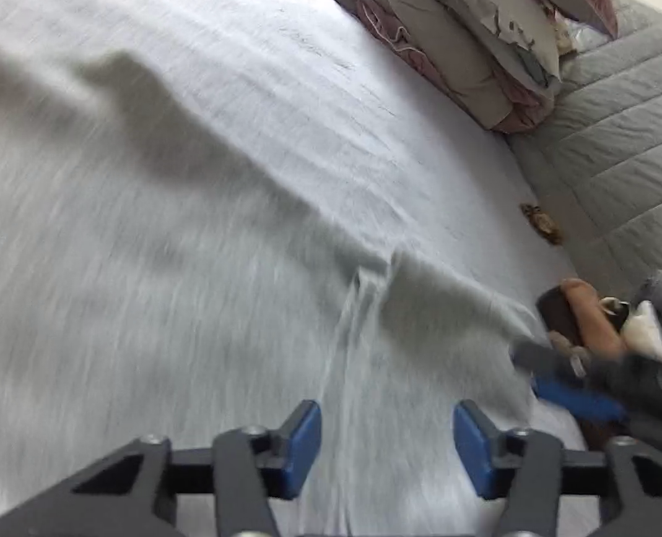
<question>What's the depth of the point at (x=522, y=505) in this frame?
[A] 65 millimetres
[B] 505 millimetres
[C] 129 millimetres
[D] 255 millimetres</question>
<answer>A</answer>
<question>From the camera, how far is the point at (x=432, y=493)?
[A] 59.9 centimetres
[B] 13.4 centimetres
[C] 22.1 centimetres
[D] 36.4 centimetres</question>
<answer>C</answer>
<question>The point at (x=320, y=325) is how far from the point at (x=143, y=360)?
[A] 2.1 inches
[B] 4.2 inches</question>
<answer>B</answer>
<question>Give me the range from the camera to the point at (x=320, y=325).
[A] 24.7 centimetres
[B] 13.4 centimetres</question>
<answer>A</answer>
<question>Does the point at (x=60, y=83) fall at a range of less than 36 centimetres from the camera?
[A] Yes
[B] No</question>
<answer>A</answer>
